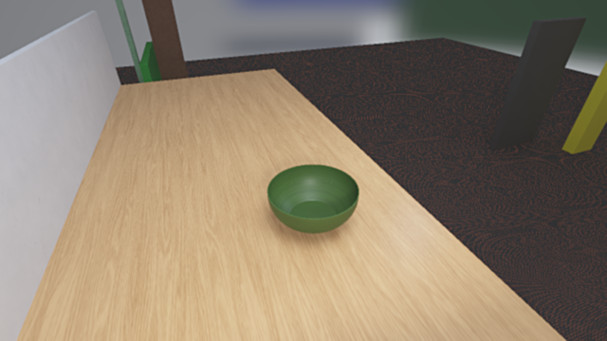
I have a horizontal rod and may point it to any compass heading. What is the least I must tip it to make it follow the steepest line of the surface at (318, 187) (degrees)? 49 degrees
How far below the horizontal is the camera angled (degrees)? 33 degrees
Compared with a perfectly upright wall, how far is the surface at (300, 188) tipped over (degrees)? 42 degrees
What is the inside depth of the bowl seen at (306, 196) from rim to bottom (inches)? 3.2 inches
